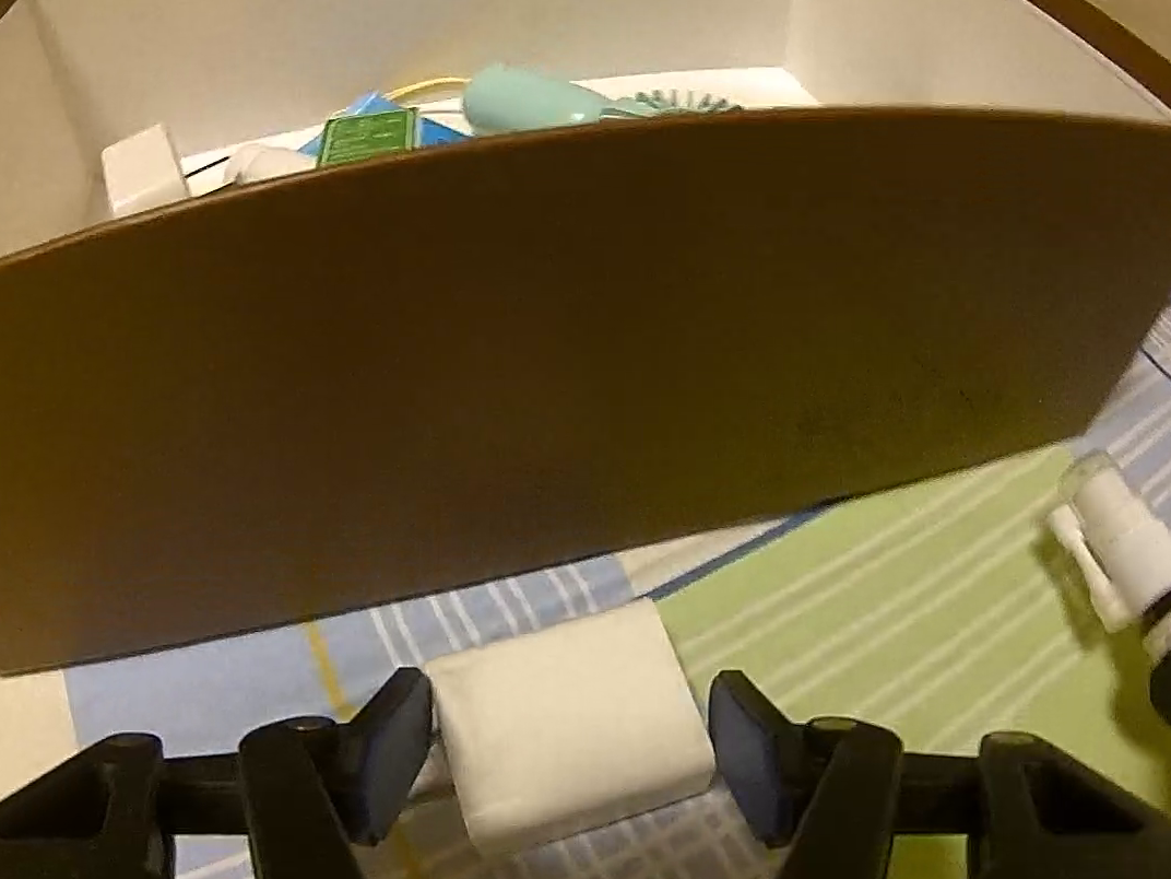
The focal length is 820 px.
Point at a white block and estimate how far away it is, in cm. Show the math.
Pixel: (576, 724)
Endpoints: (449, 762), (691, 693)
Apparent span = √((691 - 449)² + (762 - 693)²) = 252 px
Real span ≈ 4.9 cm
Depth = focal length · real span / apparent span = 820 · 4.9 / 252 = 15.9 cm
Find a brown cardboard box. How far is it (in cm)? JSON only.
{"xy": [78, 433], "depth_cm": 12.3}
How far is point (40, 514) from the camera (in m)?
0.14
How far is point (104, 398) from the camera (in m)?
0.12
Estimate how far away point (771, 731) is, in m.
0.11
